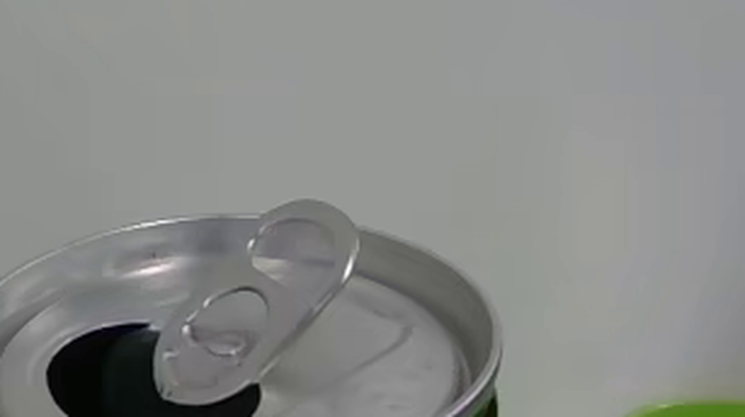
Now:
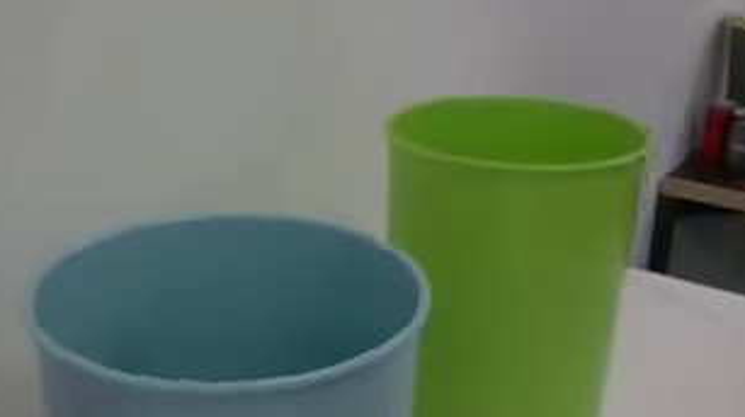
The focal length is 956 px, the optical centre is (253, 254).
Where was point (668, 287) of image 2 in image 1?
out of view
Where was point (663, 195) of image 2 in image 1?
out of view
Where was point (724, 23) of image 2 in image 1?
out of view
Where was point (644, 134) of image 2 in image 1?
out of view
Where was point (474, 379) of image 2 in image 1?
out of view
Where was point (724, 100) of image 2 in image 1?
out of view
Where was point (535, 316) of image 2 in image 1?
out of view
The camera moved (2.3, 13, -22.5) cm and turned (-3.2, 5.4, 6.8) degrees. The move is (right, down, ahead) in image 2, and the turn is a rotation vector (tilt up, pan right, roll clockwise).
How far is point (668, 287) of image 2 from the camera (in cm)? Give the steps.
Match in image 1: out of view, so can't triangulate
Depth by eye ≈ 90.1 cm
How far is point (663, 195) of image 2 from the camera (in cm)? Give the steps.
Match in image 1: out of view, so can't triangulate
Depth by eye ≈ 155.9 cm
